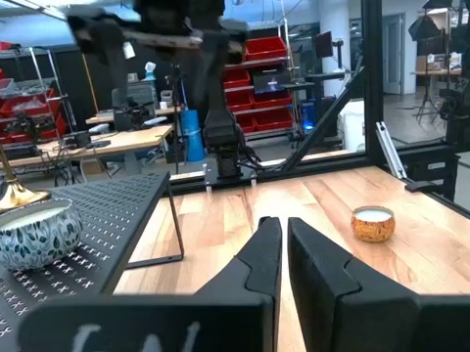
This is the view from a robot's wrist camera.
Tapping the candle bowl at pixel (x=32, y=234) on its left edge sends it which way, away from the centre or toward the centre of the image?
Toward the centre.

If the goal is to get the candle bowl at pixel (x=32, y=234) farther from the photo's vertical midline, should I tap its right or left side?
Right.

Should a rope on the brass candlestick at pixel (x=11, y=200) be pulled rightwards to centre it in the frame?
Yes.

